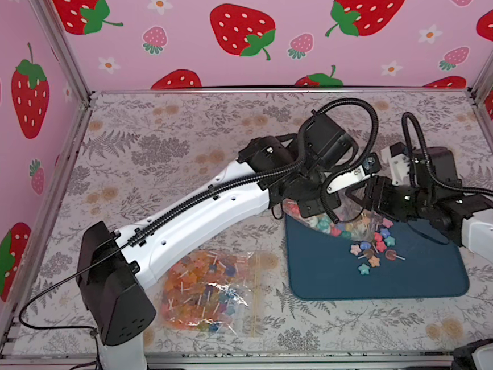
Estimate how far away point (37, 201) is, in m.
1.04
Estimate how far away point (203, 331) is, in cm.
82.5
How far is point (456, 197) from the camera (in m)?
0.69
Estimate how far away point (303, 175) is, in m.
0.54
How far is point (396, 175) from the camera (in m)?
0.80
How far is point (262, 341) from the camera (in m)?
0.81
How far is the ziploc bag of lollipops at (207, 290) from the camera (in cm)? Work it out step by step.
Edges: (200, 329), (214, 251)
Real size ≈ 15.4 cm
Size in the image = √((214 − 200)² + (329 − 251)²) = 79 px
Focal length ≈ 410 px
Depth = focal length × real size ÷ size in the image = 410 × 15.4 ÷ 79 = 79.9 cm
